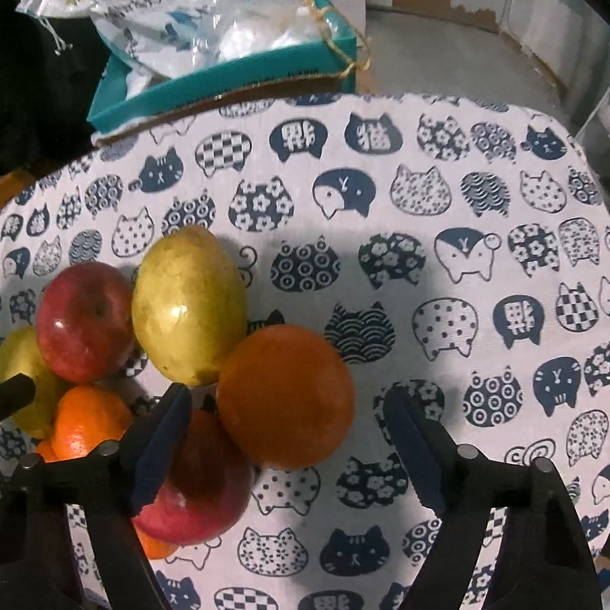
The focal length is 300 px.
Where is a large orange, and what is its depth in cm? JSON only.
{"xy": [286, 389], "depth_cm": 11.1}
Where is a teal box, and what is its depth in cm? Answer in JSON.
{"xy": [111, 109], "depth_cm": 25.9}
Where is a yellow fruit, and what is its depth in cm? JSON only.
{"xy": [189, 302], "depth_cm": 12.2}
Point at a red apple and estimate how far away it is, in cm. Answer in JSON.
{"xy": [84, 332], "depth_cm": 13.1}
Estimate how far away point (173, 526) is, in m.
0.096
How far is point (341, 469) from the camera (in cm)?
15.0
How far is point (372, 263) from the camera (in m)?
0.170
